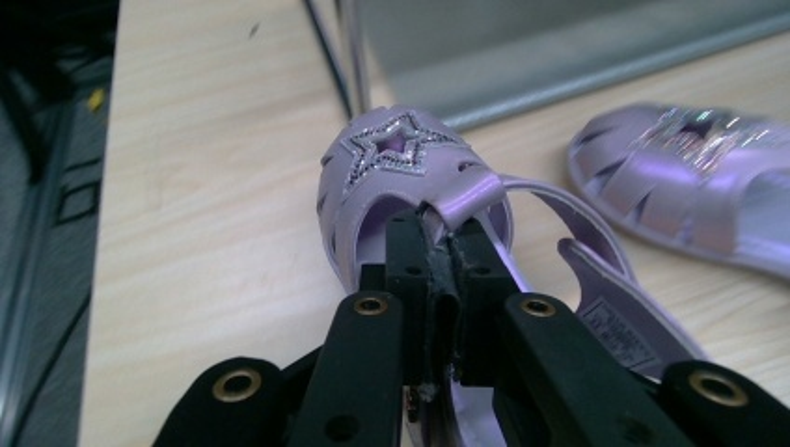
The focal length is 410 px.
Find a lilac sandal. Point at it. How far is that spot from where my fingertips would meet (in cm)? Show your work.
Where the fingertips would meet: pixel (429, 250), depth ≈ 11.4 cm
Lilac sandal: pixel (681, 170), depth ≈ 17.0 cm
Forward = object depth − fingertip depth = 17.0 − 11.4 = 5.6 cm
Right of the fingertips ≈ 11.1 cm
Down from the fingertips ≈ -3.0 cm
Total distance = √(forward² + right² + down²) = √(5.6² + 11.1² + (-3.0)²) = 12.8 cm
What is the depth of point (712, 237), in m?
0.173
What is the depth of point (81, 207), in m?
1.059
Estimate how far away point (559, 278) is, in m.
0.191
